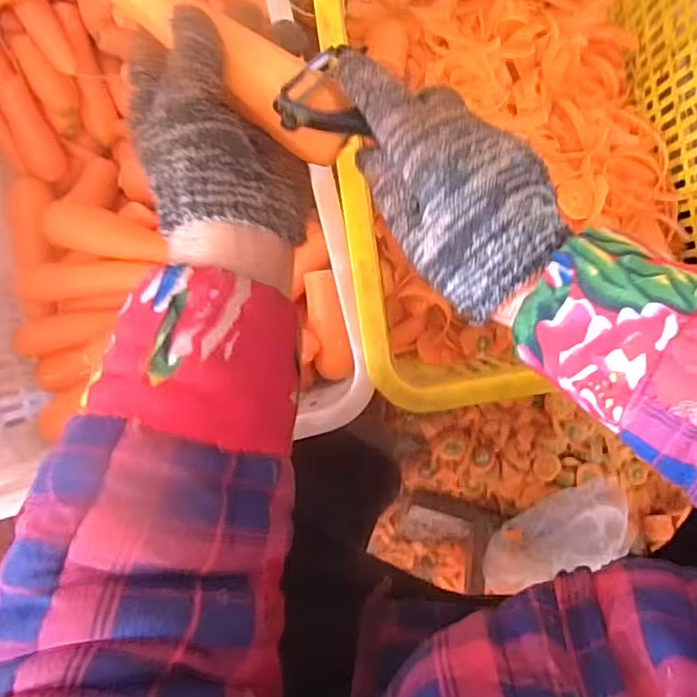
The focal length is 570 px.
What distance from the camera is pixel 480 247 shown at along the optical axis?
0.809 ft

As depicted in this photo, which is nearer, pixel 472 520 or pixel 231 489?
pixel 231 489

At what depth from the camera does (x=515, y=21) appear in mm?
573

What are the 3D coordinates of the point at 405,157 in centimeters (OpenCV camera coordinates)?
(2.7, -8.6, 24.9)

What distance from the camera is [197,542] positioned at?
0.248m

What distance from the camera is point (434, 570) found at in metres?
0.739

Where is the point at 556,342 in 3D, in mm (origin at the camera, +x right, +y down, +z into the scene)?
(93, -3, 243)

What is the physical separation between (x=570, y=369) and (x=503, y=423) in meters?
0.493

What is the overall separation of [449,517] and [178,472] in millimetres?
533

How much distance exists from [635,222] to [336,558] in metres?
0.440

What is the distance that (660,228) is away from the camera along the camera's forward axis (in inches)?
22.02

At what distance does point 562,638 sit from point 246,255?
0.206m

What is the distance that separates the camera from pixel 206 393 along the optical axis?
9.96 inches

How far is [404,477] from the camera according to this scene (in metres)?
0.741

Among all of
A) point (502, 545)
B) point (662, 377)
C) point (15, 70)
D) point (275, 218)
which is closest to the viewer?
point (662, 377)

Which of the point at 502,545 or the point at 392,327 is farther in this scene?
the point at 502,545

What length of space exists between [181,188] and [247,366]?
3.21 inches

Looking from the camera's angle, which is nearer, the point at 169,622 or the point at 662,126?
the point at 169,622

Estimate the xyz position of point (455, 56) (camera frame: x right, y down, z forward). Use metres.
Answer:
(0.108, -0.293, 0.535)

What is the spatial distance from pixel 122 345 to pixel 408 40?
46.7 cm

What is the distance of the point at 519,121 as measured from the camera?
0.543 m

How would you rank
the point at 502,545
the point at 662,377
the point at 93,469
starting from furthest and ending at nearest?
the point at 502,545
the point at 93,469
the point at 662,377

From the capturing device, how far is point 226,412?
257 mm
